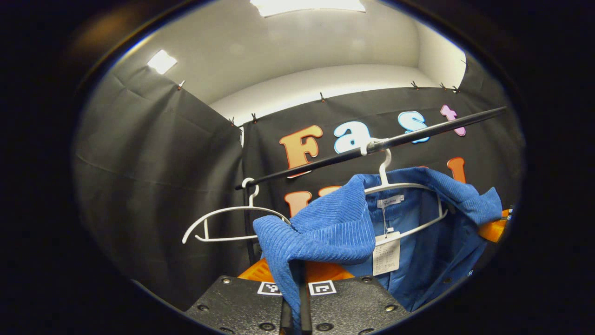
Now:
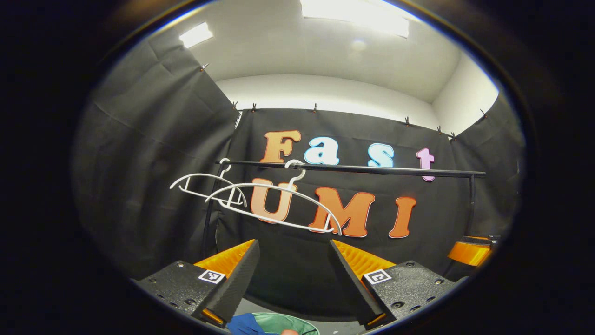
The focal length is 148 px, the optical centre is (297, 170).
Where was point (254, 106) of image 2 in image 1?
[253, 116]
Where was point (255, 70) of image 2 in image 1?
[238, 86]
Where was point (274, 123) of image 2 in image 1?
[285, 126]
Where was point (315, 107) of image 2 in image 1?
[321, 96]
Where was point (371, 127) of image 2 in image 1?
[388, 99]
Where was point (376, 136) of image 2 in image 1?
[398, 106]
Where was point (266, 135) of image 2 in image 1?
[281, 141]
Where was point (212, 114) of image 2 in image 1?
[210, 137]
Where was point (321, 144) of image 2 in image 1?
[348, 130]
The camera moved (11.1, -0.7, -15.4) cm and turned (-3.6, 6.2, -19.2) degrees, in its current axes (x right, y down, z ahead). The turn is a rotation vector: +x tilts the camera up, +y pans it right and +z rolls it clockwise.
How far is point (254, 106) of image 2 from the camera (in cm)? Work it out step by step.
Match in image 1: (253, 116)
Lens distortion: too large to triangulate
Estimated depth ≈ 114.4 cm
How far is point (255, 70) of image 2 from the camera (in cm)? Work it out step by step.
Match in image 1: (238, 86)
Lens distortion: too large to triangulate
Estimated depth ≈ 169.3 cm
